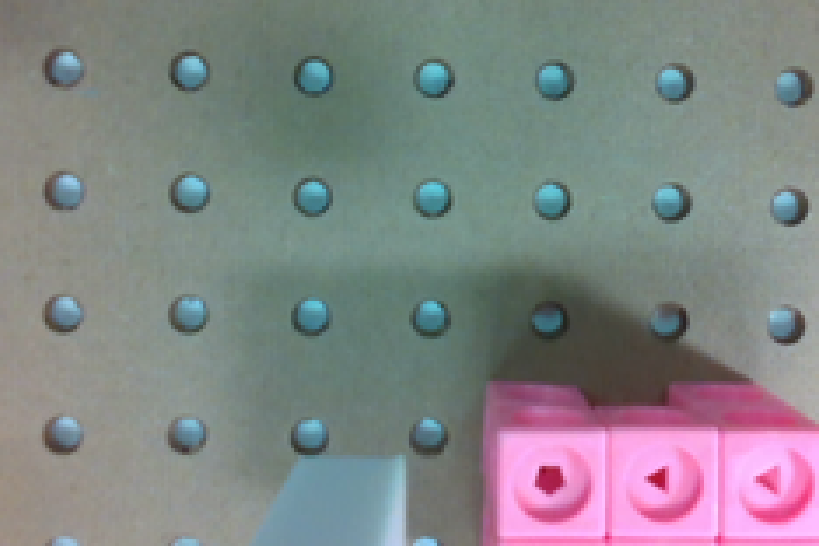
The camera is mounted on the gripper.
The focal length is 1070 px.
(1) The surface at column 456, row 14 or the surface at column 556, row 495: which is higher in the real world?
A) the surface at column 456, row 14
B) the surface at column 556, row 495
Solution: B) the surface at column 556, row 495
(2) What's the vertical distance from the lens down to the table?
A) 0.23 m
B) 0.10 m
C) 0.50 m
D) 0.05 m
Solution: A) 0.23 m
